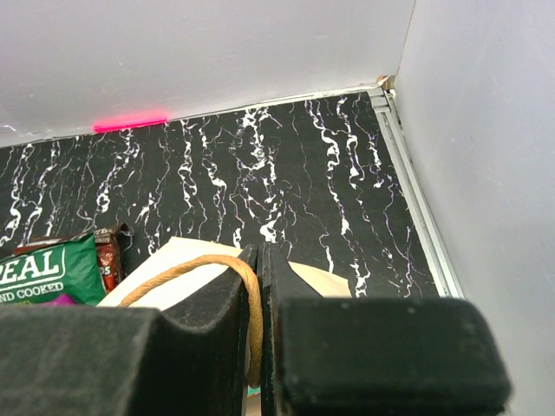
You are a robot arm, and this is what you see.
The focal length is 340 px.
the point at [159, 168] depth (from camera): 65.2 cm
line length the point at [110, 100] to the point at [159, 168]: 18.1 cm
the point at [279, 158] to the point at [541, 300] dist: 43.8 cm
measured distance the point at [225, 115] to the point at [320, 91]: 20.6 cm
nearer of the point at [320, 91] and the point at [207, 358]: the point at [207, 358]
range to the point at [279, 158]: 63.7 cm
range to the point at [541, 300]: 35.3 cm
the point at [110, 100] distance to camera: 68.2 cm
